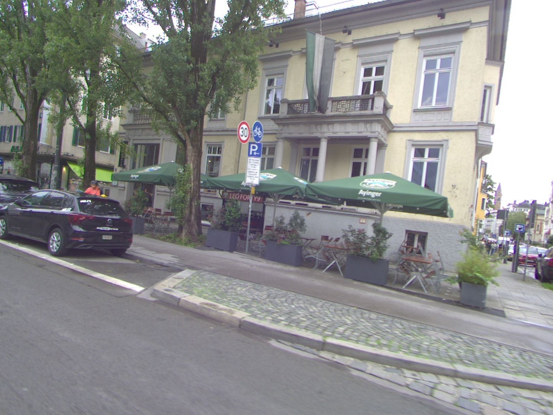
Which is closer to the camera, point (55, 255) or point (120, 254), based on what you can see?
point (55, 255)

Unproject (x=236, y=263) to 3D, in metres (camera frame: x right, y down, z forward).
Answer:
(-1.04, 1.41, 8.97)

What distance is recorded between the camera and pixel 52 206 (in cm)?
794

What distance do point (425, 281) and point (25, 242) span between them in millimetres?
11028

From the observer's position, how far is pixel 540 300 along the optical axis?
945 centimetres

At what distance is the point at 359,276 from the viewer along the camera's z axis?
8554 millimetres

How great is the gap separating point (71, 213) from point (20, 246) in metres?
1.95

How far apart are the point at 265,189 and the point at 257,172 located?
565 millimetres

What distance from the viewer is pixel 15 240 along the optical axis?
28.8ft

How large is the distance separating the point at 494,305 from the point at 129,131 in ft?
71.3

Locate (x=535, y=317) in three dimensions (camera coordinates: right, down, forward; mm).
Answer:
(5307, 2175, 6977)

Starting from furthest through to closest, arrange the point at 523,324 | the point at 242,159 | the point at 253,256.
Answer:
the point at 242,159 → the point at 253,256 → the point at 523,324

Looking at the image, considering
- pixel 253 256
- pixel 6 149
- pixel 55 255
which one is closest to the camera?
pixel 55 255

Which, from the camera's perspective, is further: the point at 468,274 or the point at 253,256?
the point at 253,256

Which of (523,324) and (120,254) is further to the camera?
(120,254)

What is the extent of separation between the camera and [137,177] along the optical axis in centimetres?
1336

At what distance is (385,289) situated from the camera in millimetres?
7664

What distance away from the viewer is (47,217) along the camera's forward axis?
7.69 meters

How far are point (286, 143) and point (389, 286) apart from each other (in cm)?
1131

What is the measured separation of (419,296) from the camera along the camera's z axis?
7360 millimetres

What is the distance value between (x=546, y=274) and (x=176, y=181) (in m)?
16.4

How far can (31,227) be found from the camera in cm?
797

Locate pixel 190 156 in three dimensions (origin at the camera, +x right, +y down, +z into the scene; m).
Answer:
(-3.09, -1.75, 12.35)
